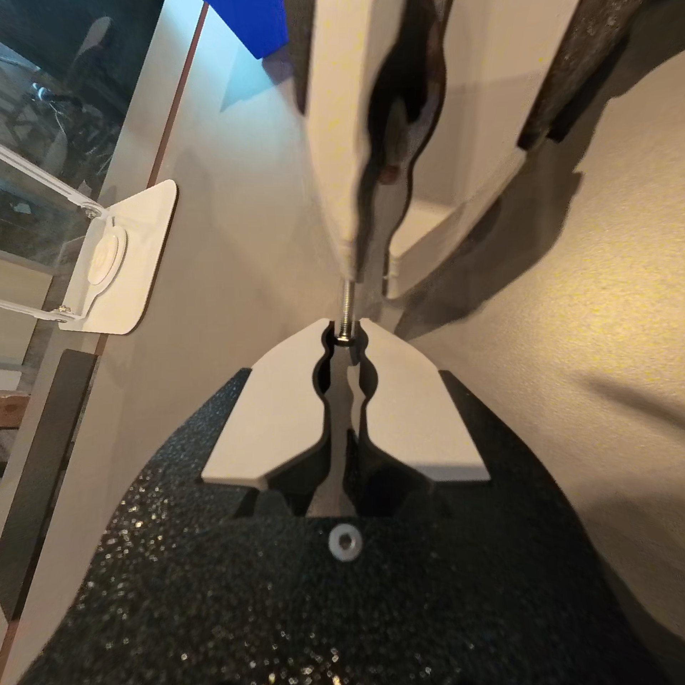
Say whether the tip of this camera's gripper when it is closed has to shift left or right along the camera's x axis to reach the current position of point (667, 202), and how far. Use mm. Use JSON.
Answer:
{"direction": "right", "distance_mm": 111}

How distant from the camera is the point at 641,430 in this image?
0.090 m

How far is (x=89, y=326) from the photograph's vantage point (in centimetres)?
32.4

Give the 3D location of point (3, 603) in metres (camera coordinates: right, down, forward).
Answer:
(-0.331, 0.255, 0.281)

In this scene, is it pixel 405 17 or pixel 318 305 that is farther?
pixel 318 305

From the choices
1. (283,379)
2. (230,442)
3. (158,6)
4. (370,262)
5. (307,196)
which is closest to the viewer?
(230,442)

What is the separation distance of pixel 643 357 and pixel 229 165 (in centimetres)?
30.3

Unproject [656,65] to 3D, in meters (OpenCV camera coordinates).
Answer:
(0.119, -0.105, 0.109)

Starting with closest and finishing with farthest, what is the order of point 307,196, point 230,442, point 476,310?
1. point 230,442
2. point 476,310
3. point 307,196

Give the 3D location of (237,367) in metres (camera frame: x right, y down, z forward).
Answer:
(-0.070, 0.016, 0.190)

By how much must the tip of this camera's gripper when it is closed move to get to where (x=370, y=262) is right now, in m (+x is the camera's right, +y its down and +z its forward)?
(0.014, -0.035, 0.013)

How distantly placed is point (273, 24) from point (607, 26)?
0.289 metres

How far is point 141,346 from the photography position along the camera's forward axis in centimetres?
26.2

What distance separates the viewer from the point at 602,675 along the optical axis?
37 millimetres

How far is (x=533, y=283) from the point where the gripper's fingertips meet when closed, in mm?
82

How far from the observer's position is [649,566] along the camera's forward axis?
0.270 feet

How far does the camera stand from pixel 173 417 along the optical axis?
214 mm

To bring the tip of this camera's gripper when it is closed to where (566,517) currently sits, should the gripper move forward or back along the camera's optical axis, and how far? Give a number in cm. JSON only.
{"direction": "back", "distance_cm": 8.7}

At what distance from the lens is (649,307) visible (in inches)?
3.74

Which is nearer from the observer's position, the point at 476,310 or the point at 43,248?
the point at 476,310

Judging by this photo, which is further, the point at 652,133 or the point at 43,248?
the point at 43,248

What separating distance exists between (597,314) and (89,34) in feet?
3.221

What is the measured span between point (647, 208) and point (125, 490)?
342 millimetres

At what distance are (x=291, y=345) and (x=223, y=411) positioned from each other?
3.6 centimetres

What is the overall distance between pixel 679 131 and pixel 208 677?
0.191m

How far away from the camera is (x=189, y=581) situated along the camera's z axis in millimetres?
45

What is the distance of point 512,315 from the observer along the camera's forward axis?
0.115m
